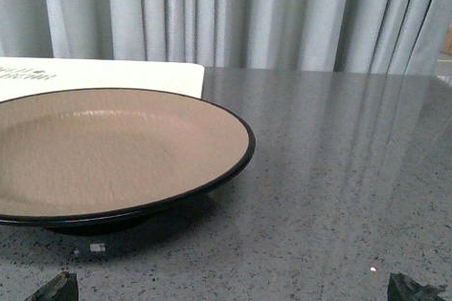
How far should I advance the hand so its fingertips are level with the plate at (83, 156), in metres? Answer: The approach-axis offset between the TCP and the plate at (83, 156) is 0.199 metres.
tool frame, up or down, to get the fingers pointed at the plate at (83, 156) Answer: In the gripper's own frame, pointing straight at the plate at (83, 156) requires the gripper to move down.
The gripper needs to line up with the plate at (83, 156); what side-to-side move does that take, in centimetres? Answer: For the fingers to line up with the plate at (83, 156), the hand should shift 9.5 centimetres to the left.
